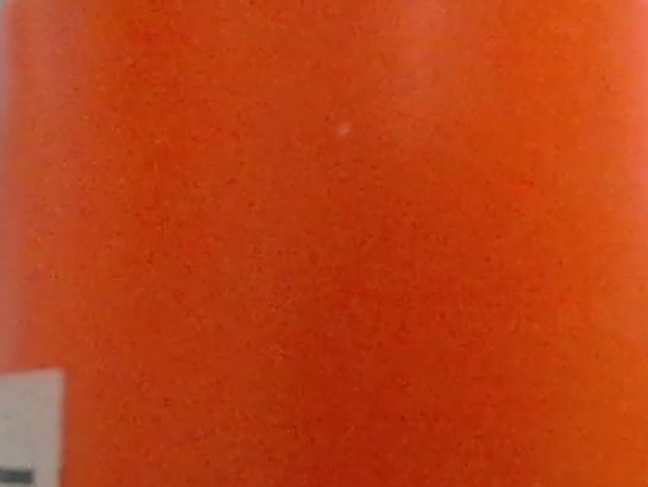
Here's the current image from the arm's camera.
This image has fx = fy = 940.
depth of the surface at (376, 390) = 1.8in
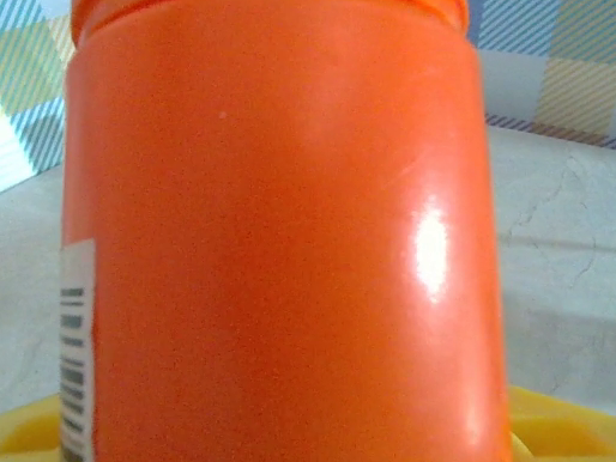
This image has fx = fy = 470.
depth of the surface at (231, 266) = 1.8in
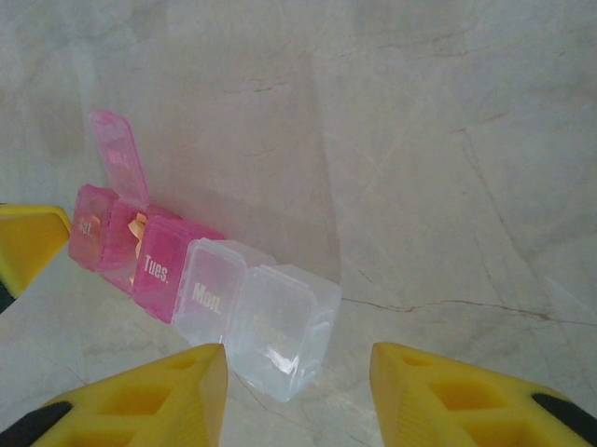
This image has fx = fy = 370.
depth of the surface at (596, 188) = 3.7in
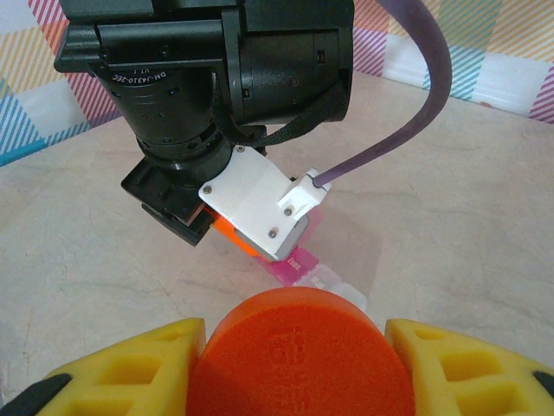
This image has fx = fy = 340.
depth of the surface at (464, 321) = 11.4in
